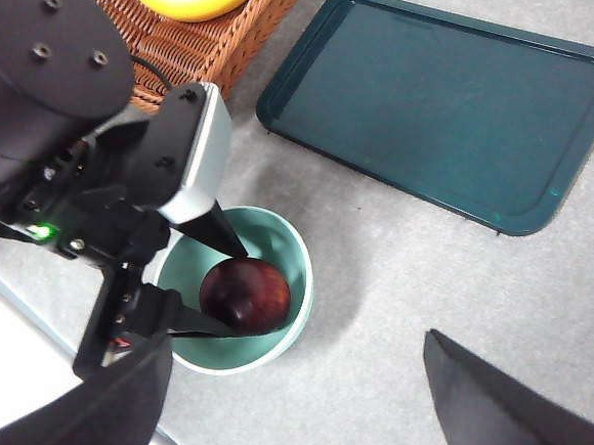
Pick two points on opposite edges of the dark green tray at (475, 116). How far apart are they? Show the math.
Real size ≈ 26.9 cm
Edge pixels: (303, 33), (586, 155)
Size in the image = sqrt((586 - 303)^2 + (155 - 33)^2) = 308 px
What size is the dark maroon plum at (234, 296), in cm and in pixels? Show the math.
Real size ≈ 6.3 cm
Edge pixels: (200, 296), (289, 296)
Size in the image = 289 - 200 = 89 px
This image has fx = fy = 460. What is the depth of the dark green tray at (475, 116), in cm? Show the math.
Depth = focal length * real size / size in the image = 460 * 26.9 / 308 = 40.2 cm
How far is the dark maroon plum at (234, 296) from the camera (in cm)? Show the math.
Depth = focal length * real size / size in the image = 460 * 6.3 / 89 = 32.6 cm
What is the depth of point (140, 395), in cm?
10.2
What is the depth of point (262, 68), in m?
0.46
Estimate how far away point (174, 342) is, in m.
0.32
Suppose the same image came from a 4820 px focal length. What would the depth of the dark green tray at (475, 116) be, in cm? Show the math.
Depth = focal length * real size / size in the image = 4820 * 26.9 / 308 = 421.0 cm
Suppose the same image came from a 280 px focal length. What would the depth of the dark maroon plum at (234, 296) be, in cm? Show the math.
Depth = focal length * real size / size in the image = 280 * 6.3 / 89 = 19.8 cm
